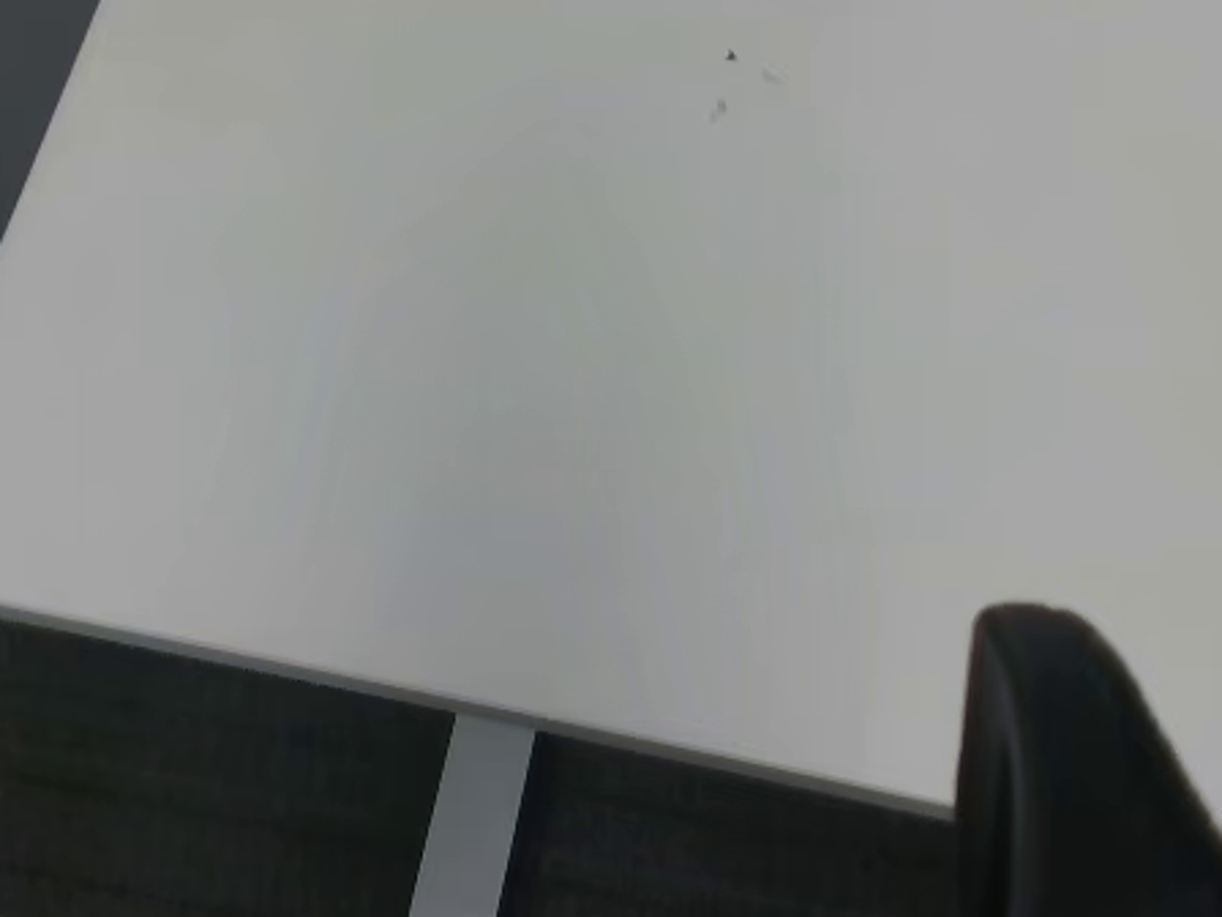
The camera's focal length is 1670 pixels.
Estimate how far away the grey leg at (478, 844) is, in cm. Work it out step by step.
Actual span ~ 6.2 cm
Opposite edges: (429, 834), (509, 851)
Span in the image = sqrt((509 - 429)**2 + (851 - 834)**2) = 82 px
Depth = focal length * actual span / span in the image = 1670 * 6.2 / 82 = 126.3 cm
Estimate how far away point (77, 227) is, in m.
0.541
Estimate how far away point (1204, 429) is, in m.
0.506
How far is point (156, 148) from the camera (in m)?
0.554
